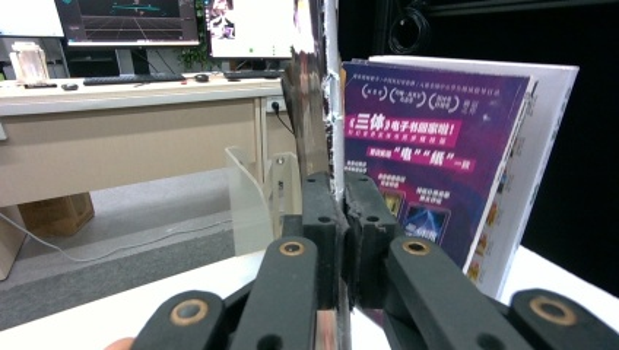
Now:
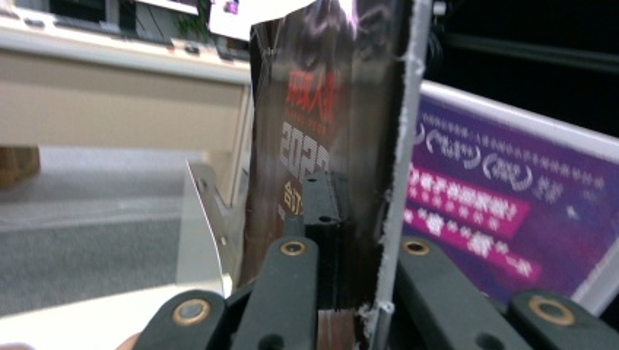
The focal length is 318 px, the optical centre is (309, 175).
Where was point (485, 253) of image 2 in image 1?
[441, 162]
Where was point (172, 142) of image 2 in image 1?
[201, 163]
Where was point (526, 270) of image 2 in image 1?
[467, 165]
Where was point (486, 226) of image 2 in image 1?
[438, 144]
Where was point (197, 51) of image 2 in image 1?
[207, 78]
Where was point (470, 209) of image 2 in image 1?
[426, 135]
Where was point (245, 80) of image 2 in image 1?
[256, 94]
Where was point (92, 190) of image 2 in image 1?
[141, 222]
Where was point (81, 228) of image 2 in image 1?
[139, 255]
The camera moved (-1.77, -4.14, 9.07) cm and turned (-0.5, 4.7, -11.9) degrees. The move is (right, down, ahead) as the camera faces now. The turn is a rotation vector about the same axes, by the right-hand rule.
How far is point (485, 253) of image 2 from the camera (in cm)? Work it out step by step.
Same point in image 1: (441, 162)
Lens distortion: small
Corrected for the turn = (441, 162) rotated by (0.5, -4.7, 11.9) degrees = (412, 184)
Parallax in x = 412 − 485 = -73 px
Pixels from centre = 412 − 309 = 103 px
Depth = (focal length × move right − pixels from centre × move ahead) ÷ parallax = (318 × (-1.77) − 103 × 9.07) ÷ (-73) = (-562.86 − 934.21) ÷ (-73) = -1497.07 ÷ (-73) = 20.5 cm
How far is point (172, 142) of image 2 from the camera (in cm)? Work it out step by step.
Same point in image 1: (201, 163)
Lens distortion: small
Corrected for the turn = (201, 163) rotated by (0.5, -4.7, 11.9) degrees = (176, 134)
Parallax in y = 134 − 142 = -8 px, too small to triangulate
Depth by eye ≈ 141.8 cm
